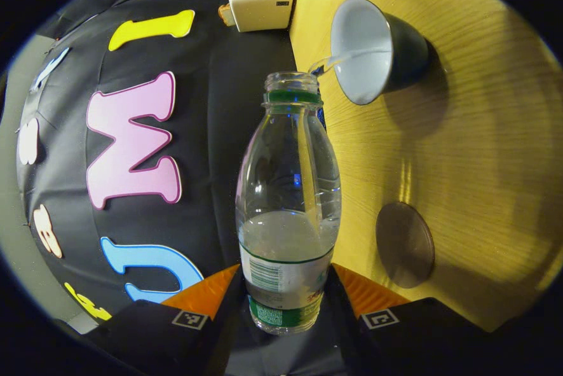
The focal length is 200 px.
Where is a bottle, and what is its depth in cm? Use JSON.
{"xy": [289, 187], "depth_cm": 9.2}
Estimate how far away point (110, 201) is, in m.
0.38
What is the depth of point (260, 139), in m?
0.10
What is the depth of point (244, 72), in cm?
43.9
